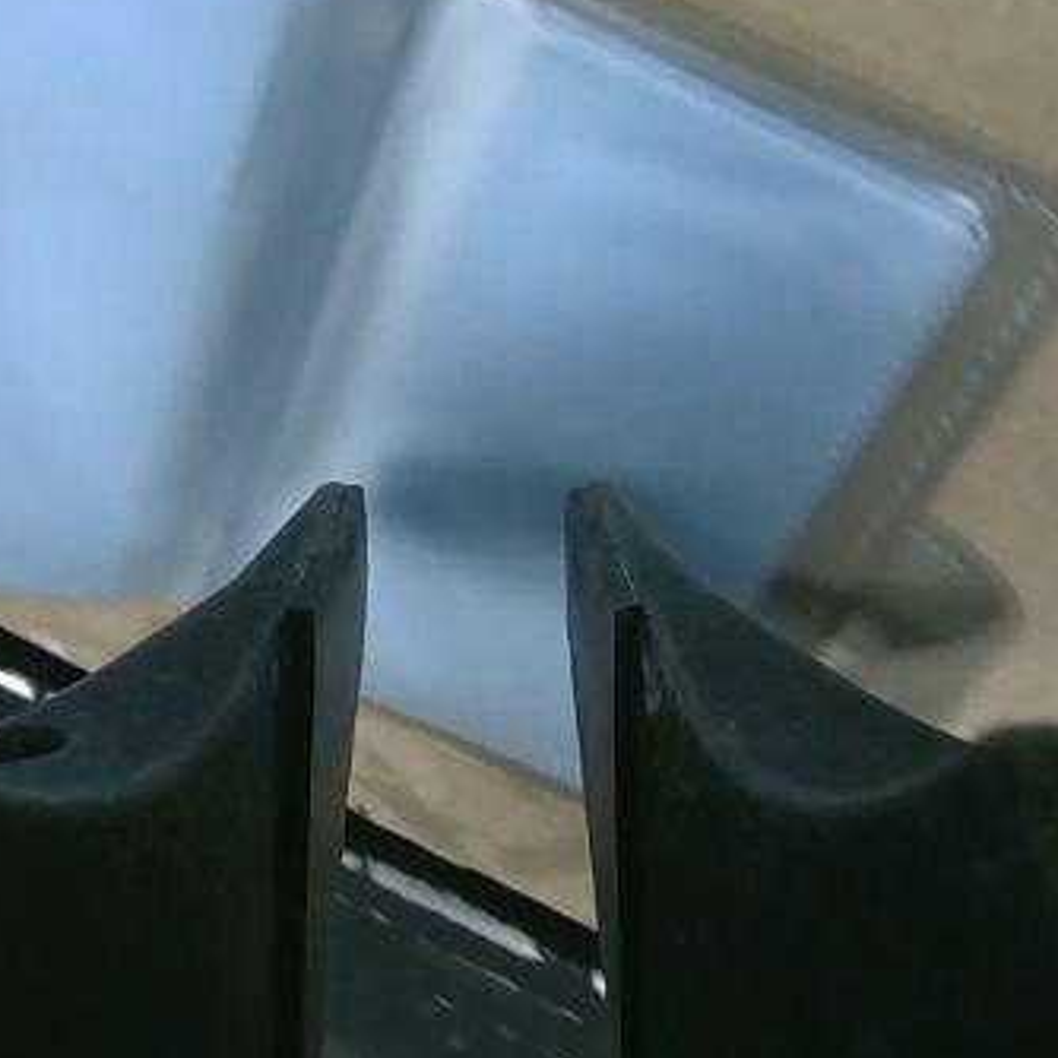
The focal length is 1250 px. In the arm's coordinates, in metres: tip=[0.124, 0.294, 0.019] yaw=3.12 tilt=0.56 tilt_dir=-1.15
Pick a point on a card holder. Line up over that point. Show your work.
Card holder: pixel (93, 204)
Going straight down, the gripper lands at: (490, 470)
Offset right in the picture ≈ -0.040 m
Offset up in the picture ≈ 0.037 m
Picture right, in the arm's axes = (cos(yaw), sin(yaw)) = (cos(3.12), sin(3.12)) = (-1.000, 0.022)
Picture up, in the arm's axes = (-sin(yaw), cos(yaw)) = (-0.022, -1.000)
Move = offset right × picture right + offset up × picture up = -0.040 × (-1.000, 0.022) + 0.037 × (-0.022, -1.000) = (0.039, -0.038) m
New position = tip + move = (0.124, 0.294) + (0.039, -0.038) = (0.163, 0.256) m
Length of the move = √(0.039² + (-0.038)²) = 0.054 m
Lined up to begin with (within 0.02 m)? 0.054 ≥ 0.02, so no
